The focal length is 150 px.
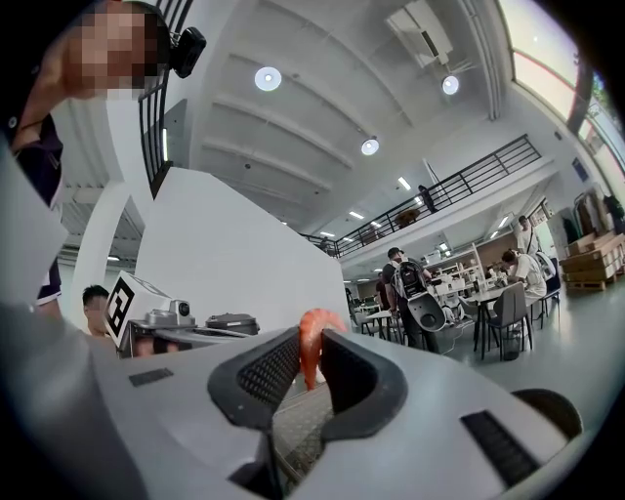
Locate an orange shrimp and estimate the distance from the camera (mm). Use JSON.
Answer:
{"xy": [311, 345], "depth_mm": 97}

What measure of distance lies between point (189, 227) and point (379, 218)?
4.385 m

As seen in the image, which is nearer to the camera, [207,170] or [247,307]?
[247,307]

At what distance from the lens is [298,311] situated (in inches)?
86.06

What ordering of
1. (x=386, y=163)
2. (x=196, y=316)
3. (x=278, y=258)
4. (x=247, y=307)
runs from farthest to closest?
1. (x=386, y=163)
2. (x=278, y=258)
3. (x=247, y=307)
4. (x=196, y=316)

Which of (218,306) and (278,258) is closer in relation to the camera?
(218,306)

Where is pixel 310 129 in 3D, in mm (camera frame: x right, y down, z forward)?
(-82, -3266, 3294)

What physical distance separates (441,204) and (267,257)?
4.269 meters

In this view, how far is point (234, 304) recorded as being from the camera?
157.3 cm

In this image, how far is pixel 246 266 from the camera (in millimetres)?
1853

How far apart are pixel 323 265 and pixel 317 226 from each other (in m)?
3.380

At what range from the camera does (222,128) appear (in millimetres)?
2698

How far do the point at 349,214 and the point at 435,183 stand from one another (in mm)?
3149

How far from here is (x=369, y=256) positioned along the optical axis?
4146 mm

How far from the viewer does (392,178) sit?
4382 mm

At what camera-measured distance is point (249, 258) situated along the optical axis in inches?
75.57

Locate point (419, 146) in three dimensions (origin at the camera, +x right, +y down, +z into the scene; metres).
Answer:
(3.184, -3.132, 3.307)

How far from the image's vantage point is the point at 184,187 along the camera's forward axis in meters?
1.539
